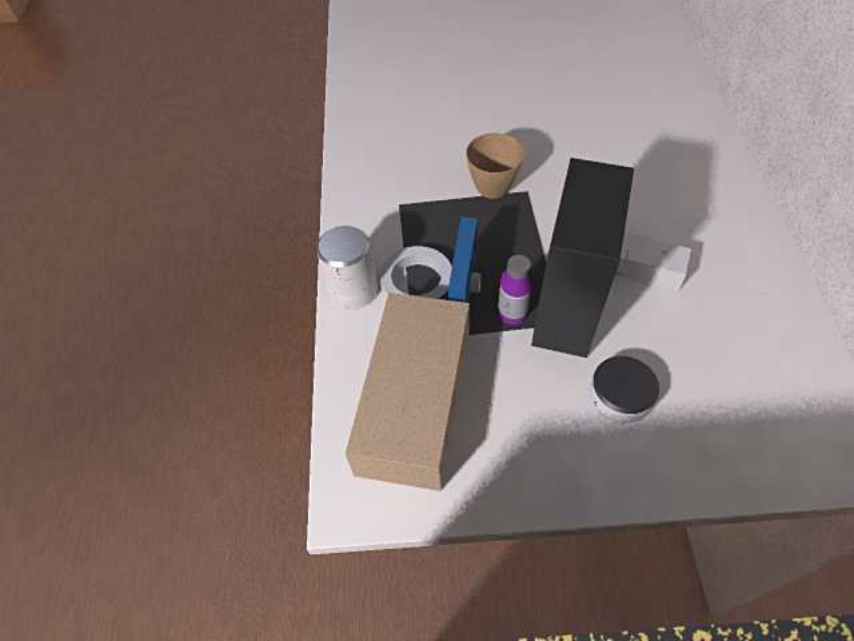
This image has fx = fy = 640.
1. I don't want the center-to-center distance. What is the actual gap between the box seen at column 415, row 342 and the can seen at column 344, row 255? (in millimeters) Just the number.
51
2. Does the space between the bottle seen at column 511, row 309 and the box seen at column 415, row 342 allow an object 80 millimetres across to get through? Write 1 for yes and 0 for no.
0
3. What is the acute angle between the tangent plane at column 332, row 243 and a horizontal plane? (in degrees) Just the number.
0
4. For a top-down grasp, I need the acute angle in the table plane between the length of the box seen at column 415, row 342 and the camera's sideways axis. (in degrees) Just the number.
79
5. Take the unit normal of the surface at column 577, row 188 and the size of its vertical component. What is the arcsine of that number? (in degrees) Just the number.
90
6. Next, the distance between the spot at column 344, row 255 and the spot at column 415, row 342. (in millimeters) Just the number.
158
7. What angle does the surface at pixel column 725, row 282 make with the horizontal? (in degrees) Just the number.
0
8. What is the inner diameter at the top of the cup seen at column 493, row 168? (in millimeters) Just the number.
90
